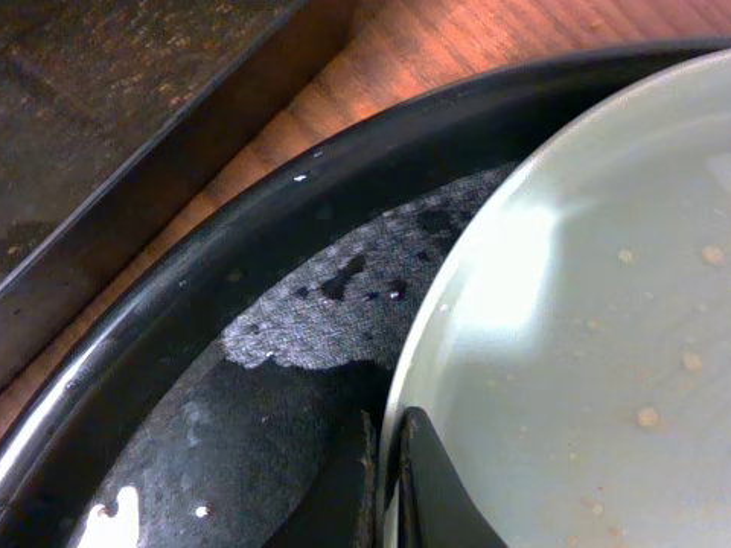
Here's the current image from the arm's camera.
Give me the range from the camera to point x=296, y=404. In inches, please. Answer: 4.4
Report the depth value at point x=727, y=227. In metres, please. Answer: 0.106
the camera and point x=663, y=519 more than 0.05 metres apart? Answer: Yes
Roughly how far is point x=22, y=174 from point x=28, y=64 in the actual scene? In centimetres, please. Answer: 2.7
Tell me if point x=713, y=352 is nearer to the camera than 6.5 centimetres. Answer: No
